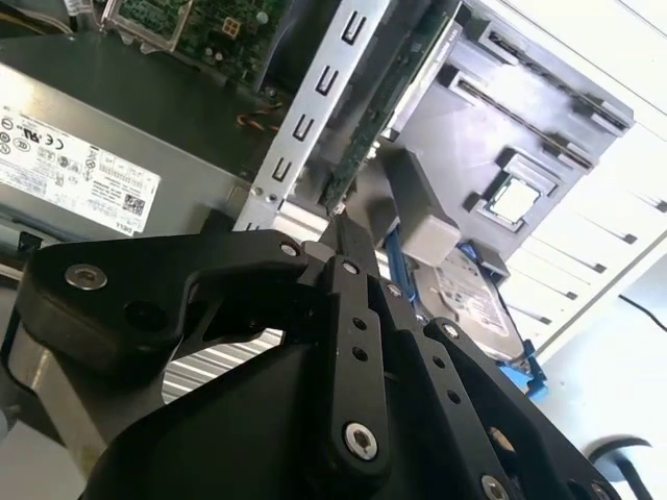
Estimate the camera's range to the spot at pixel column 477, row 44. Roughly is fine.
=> 30 centimetres
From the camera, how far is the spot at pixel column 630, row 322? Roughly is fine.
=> 141 centimetres
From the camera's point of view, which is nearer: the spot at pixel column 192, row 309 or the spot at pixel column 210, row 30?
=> the spot at pixel column 192, row 309
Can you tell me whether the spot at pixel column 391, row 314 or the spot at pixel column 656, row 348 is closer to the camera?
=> the spot at pixel column 391, row 314
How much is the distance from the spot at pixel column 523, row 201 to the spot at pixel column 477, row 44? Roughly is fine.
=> 14 centimetres
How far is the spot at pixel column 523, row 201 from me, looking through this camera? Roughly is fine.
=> 36 centimetres
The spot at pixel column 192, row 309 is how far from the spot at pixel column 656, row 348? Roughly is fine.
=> 185 centimetres
